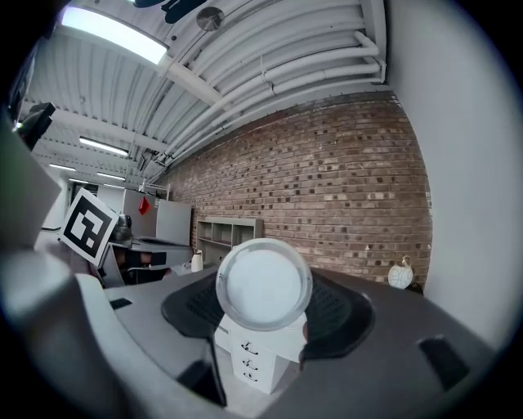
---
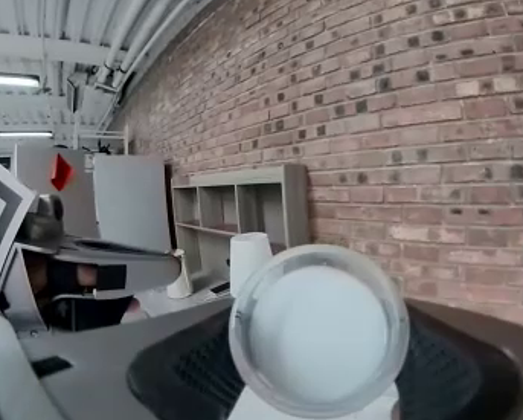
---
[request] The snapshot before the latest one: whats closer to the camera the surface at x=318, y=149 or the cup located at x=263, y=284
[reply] The cup located at x=263, y=284, I think.
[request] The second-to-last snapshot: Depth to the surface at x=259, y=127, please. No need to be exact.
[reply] 123 centimetres or so.
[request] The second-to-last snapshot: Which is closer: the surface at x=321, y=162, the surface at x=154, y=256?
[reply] Looks like the surface at x=154, y=256.
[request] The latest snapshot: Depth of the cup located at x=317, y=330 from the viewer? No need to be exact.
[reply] 7 centimetres, roughly.
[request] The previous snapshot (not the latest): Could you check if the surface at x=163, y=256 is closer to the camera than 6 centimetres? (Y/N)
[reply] N.
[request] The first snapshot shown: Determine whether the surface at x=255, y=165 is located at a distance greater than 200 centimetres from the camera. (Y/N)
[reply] N.
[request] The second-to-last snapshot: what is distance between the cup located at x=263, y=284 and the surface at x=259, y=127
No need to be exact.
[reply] Approximately 151 centimetres.
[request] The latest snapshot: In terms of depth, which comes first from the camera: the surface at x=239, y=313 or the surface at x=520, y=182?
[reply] The surface at x=239, y=313, I think.
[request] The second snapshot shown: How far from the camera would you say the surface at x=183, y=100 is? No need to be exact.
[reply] 147 centimetres from the camera.
